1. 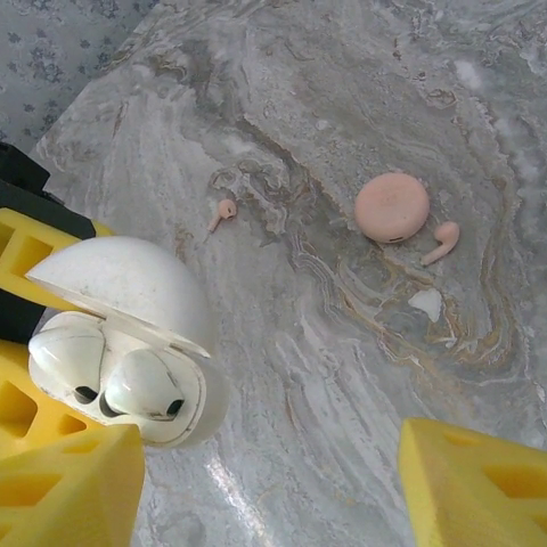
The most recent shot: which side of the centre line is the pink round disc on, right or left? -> right
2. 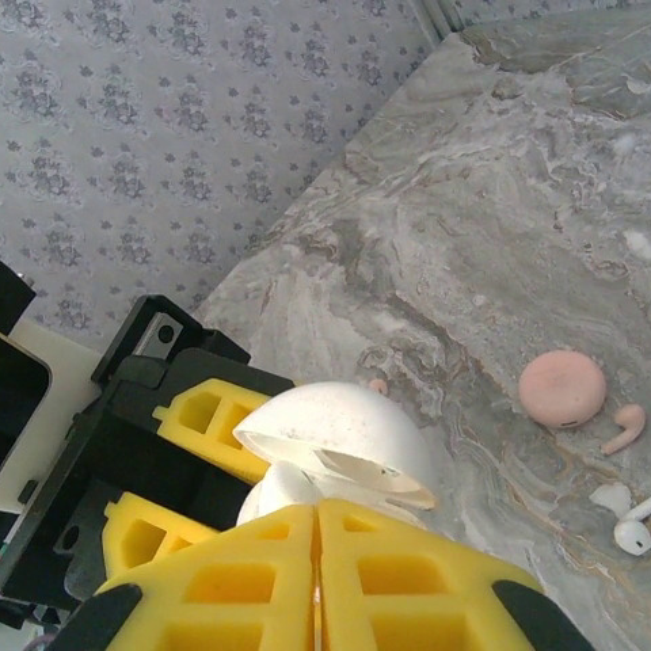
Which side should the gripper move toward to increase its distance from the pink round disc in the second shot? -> left
